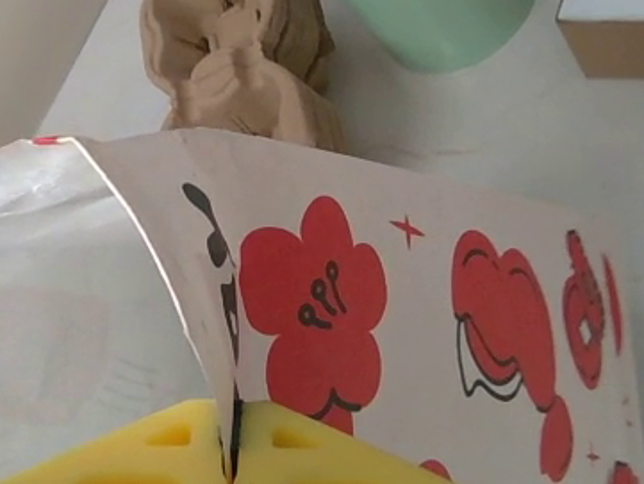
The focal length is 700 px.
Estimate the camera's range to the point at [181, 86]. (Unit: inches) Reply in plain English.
The estimated depth of the point at [181, 86] from the camera is 17.1 in.
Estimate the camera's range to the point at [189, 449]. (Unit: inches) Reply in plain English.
The estimated depth of the point at [189, 449] from the camera is 3.0 in.
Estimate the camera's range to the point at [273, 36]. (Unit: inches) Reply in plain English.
The estimated depth of the point at [273, 36] from the camera is 16.2 in.
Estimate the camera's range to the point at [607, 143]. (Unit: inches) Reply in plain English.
The estimated depth of the point at [607, 143] from the camera is 15.2 in.
